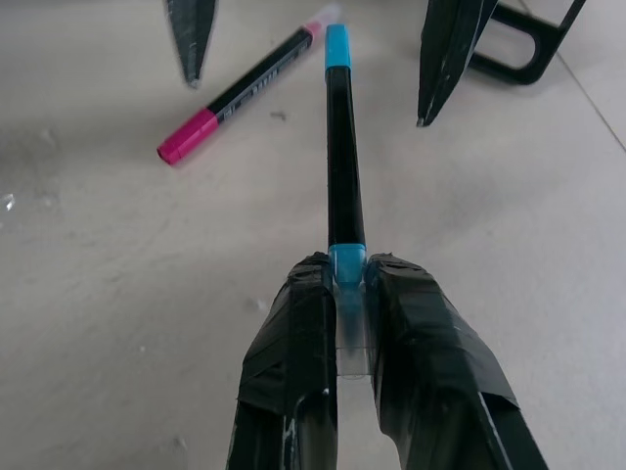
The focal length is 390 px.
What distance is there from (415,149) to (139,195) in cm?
14.0

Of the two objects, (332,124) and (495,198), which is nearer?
(332,124)

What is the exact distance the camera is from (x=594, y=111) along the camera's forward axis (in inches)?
9.51

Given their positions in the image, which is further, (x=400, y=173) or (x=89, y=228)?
(x=400, y=173)

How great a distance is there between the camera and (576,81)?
250 mm

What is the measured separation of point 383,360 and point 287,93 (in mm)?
169

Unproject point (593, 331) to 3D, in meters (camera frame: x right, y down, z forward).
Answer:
(0.136, 0.046, 0.182)

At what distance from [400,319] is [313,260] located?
0.033m

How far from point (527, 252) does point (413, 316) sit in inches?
6.16

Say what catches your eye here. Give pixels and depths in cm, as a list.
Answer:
- pink-ended pen (240,95): 19.3 cm
- blue-ended pen (344,156): 11.4 cm

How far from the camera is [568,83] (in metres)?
0.247

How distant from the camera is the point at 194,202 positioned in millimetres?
176

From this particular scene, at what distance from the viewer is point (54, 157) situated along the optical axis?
0.172m

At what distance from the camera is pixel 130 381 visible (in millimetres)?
144

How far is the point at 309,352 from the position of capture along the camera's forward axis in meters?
0.061

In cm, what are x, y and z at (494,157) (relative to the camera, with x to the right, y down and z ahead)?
(10.3, -4.3, 21.3)

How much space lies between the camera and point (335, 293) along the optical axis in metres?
0.094

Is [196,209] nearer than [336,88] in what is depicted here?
No
